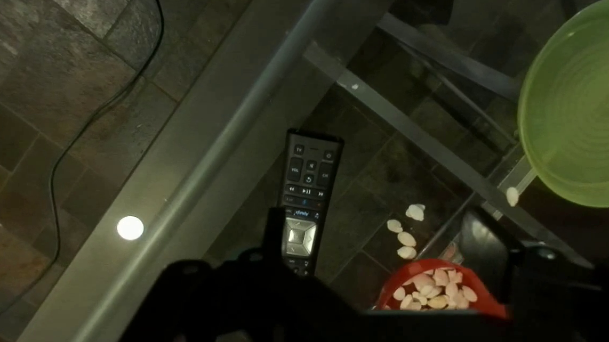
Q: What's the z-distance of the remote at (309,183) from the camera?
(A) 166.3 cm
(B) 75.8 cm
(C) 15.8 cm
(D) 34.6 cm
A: D
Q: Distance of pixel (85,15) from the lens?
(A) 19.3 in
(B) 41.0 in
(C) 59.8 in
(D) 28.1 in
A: B
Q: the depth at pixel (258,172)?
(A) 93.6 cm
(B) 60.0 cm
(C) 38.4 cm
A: C
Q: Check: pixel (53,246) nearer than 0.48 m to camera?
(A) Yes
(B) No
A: B
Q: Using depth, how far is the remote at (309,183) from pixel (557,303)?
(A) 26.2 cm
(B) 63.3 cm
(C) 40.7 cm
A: A
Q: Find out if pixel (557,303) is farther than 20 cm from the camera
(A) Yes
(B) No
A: B
